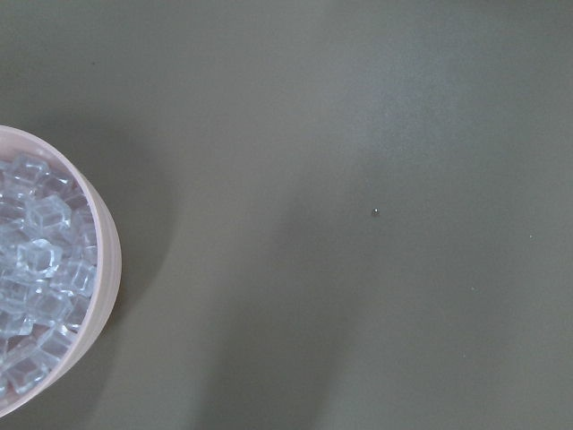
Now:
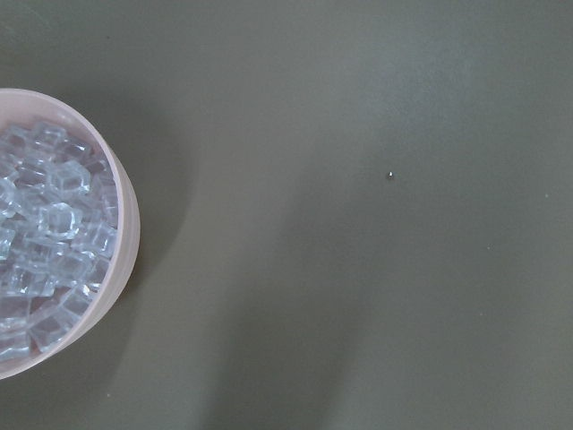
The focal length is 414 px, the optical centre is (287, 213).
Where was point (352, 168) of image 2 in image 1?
[337, 204]
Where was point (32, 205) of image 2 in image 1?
[10, 242]
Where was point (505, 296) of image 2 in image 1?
[488, 336]
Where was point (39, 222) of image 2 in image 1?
[18, 259]
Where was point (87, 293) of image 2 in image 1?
[65, 334]
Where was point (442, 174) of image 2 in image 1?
[427, 211]
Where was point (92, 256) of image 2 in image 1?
[71, 295]
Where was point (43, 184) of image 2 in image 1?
[23, 218]
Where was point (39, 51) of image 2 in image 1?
[24, 76]
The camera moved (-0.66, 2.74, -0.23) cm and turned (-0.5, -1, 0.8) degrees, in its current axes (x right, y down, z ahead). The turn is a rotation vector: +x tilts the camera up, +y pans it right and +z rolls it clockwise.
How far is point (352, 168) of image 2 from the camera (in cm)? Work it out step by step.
Match in image 1: (337, 204)
Lens distortion: small
Without the rotation = (337, 204) rotated by (0.5, 1, -0.8) degrees = (344, 200)
Parallax in y = 200 - 168 = 32 px
Pixels from centre = 200 - 213 = -13 px
Depth = (focal length × move down - pixels from centre × move ahead) / parallax = (414 × 2.74 - (-13) × (-0.23)) / 32 = (1134.36 - 2.99) / 32 = 1131.37 / 32 = 35.4 cm
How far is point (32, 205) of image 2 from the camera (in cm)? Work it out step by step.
Match in image 1: (10, 242)
Lens distortion: small
Without the rotation = (10, 242) rotated by (0.5, 1, -0.8) degrees = (21, 242)
Parallax in y = 242 - 205 = 37 px
Pixels from centre = 242 - 213 = 29 px
Depth = (focal length × move down - pixels from centre × move ahead) / parallax = (414 × 2.74 - 29 × (-0.23)) / 37 = (1134.36 - (-6.67)) / 37 = 1141.03 / 37 = 30.8 cm
